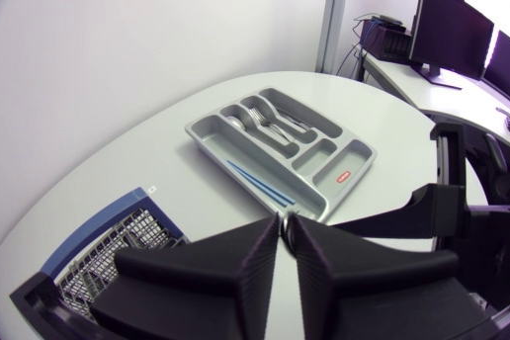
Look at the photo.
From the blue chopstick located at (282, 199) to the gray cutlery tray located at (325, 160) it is 0.12 m.
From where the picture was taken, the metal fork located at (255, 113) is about 0.58 m away.
